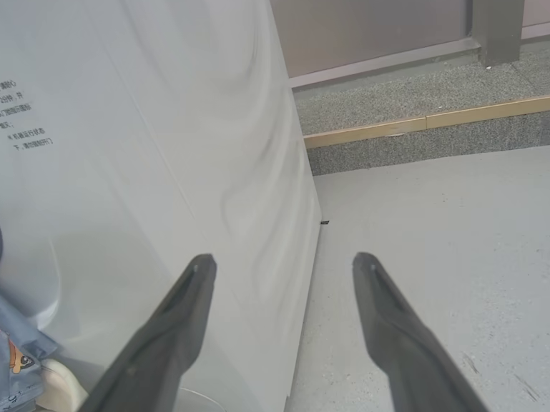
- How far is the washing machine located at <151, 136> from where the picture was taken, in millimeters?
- Looks like 252 millimeters.
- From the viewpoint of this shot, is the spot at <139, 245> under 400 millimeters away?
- Yes
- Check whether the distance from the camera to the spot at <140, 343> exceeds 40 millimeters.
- Yes
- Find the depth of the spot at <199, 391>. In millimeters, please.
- The spot at <199, 391> sits about 381 millimeters away.
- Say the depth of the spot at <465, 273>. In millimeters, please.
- Estimated at 558 millimeters.
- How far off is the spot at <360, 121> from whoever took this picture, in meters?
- The depth is 0.842 meters.
